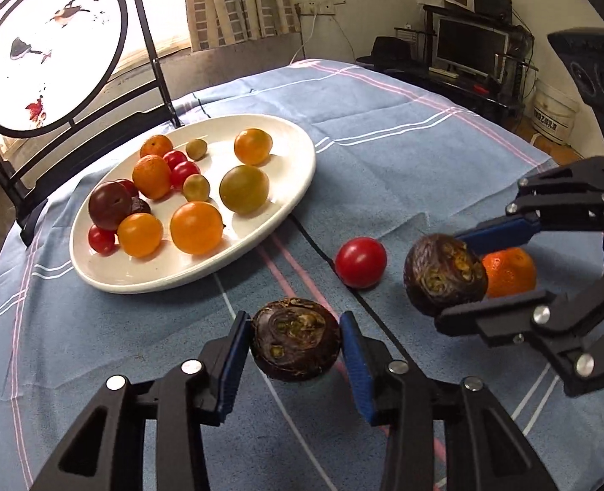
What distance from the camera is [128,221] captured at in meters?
0.167

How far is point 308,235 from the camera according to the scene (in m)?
0.191

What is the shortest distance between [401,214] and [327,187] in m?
0.073

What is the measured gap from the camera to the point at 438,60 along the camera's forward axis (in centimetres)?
106.8

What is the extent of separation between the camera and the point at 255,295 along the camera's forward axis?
0.537 ft

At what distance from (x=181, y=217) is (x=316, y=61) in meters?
0.677

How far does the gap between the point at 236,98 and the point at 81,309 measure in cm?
46.7

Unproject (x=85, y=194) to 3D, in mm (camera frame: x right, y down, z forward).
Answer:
(-331, -82, 290)

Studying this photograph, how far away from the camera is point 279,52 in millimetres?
922

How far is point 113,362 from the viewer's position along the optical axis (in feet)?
0.431

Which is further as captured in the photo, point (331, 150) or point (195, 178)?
point (331, 150)

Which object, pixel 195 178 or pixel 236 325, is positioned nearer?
pixel 236 325

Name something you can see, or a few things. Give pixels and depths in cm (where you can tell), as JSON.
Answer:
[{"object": "black-framed round screen", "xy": [51, 53]}, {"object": "dark brown water chestnut", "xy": [295, 338]}, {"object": "thin black cable", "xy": [318, 251]}, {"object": "white plate", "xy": [293, 179]}, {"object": "orange", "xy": [508, 272], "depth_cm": 12.0}, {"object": "blue cloth", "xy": [403, 154], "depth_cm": 25.7}]

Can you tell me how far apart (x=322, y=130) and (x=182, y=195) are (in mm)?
190

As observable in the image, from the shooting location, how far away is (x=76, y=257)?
159 millimetres

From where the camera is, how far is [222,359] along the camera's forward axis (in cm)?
7.9

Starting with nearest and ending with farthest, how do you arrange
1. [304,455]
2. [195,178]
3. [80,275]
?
[304,455] < [80,275] < [195,178]

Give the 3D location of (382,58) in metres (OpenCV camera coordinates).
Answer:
(0.392, -0.896, 0.960)
